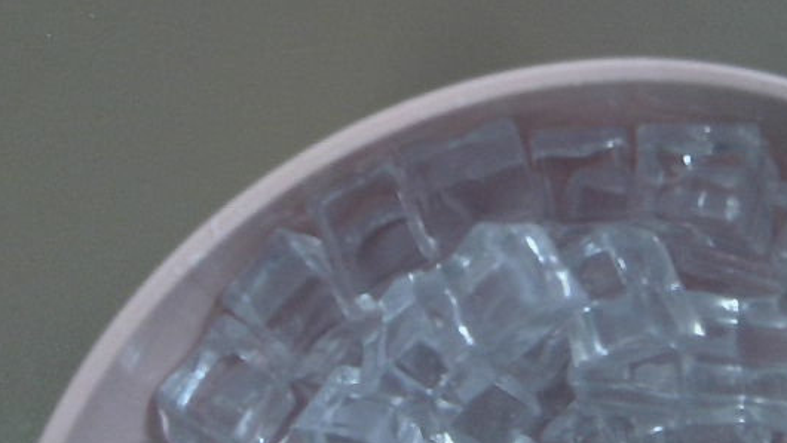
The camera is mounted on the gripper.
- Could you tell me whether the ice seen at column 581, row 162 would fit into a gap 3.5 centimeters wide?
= Yes
